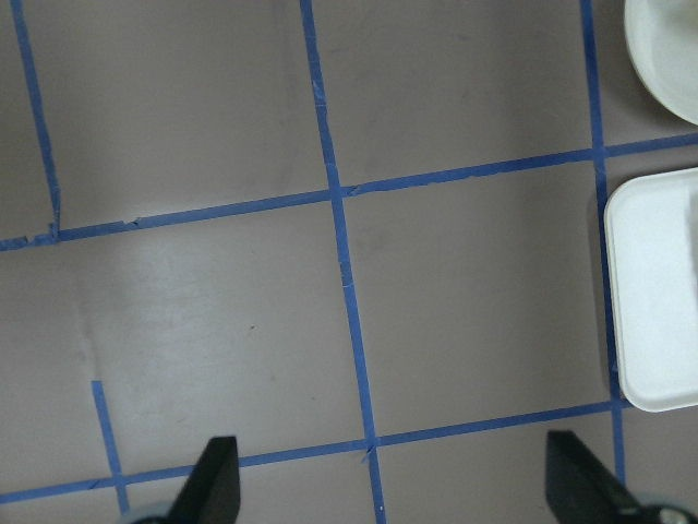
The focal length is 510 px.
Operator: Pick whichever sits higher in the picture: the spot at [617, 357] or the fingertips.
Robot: In the picture, the spot at [617, 357] appears higher than the fingertips.
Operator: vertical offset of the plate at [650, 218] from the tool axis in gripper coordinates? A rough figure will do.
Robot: It's 6 centimeters up.
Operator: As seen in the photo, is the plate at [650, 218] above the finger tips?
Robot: Yes.
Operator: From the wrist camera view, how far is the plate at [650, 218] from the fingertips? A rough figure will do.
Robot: The gap is 41 centimeters.
